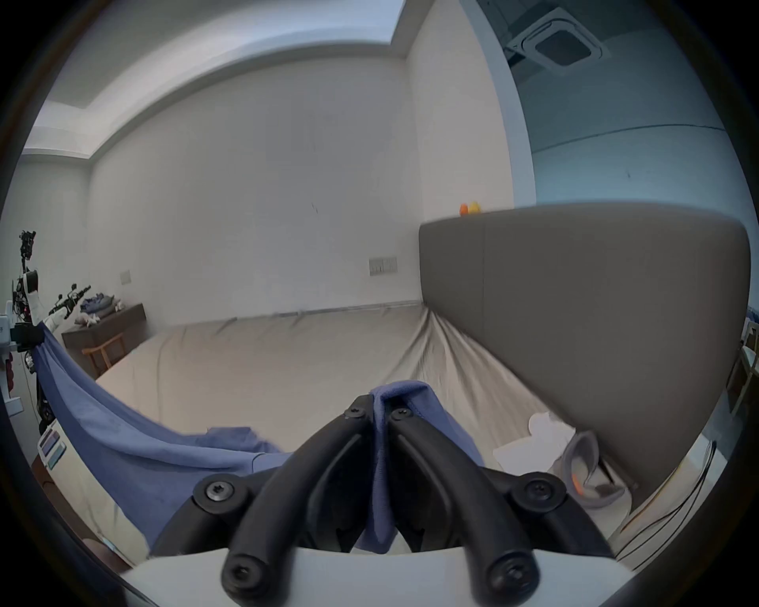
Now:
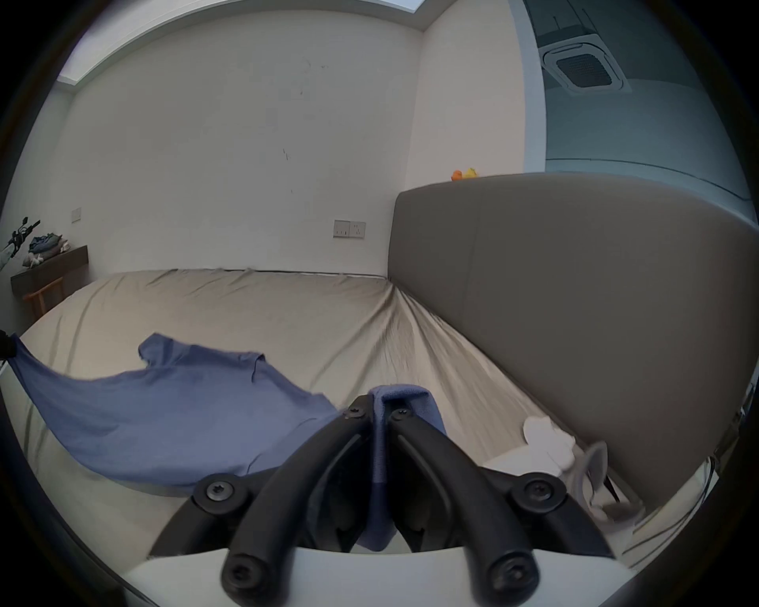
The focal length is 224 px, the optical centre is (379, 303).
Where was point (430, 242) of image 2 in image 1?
[452, 271]
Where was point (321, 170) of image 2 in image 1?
[348, 218]
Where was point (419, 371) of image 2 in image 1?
[449, 385]
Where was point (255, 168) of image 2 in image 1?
[290, 224]
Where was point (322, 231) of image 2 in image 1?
[359, 271]
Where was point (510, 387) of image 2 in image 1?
[523, 390]
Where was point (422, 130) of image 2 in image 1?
[429, 163]
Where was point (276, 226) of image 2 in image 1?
[319, 272]
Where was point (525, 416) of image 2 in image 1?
[533, 413]
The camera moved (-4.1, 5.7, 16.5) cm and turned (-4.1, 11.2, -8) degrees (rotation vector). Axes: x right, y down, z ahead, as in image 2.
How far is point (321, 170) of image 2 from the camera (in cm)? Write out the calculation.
Same point in image 1: (348, 218)
Lens distortion: too large to triangulate
Depth by eye ≈ 103.7 cm
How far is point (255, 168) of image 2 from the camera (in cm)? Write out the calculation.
Same point in image 1: (290, 224)
Lens distortion: too large to triangulate
Depth by eye ≈ 92.2 cm
